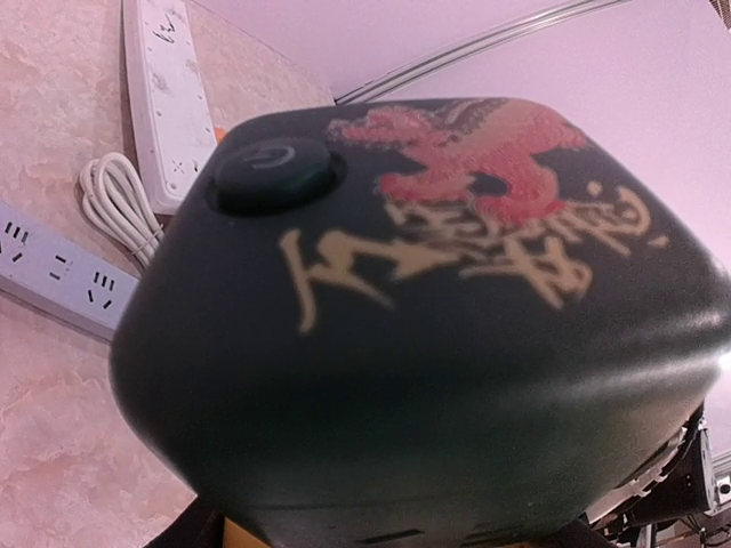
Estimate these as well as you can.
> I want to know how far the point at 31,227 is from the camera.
7.3 inches.
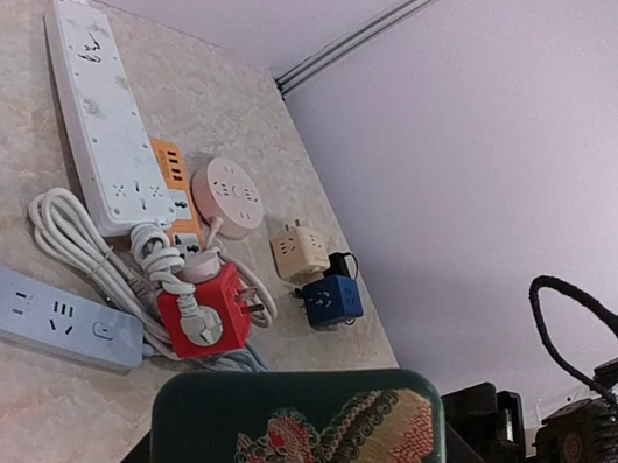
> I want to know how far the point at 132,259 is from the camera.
14.0 inches.
